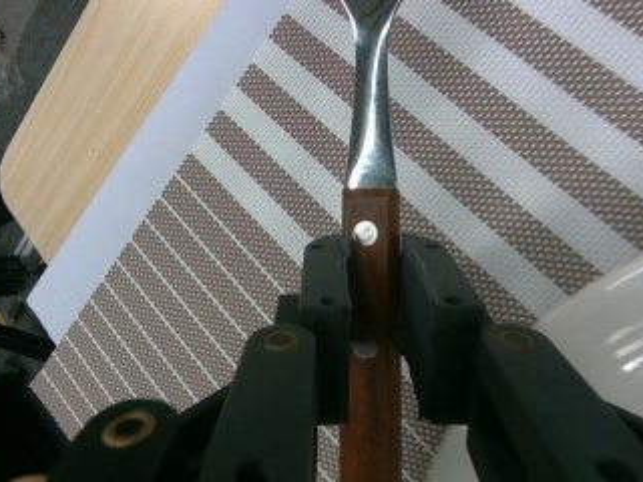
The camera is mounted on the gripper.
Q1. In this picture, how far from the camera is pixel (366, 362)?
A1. Approximately 0.095 meters.

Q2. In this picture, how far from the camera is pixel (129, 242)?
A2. Approximately 0.203 meters.

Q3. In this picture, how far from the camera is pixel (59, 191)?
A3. Approximately 0.256 meters.

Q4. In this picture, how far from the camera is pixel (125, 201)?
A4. Approximately 0.207 meters.

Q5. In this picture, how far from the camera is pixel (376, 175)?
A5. Approximately 0.099 meters.

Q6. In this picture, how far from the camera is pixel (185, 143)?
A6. Approximately 0.193 meters.

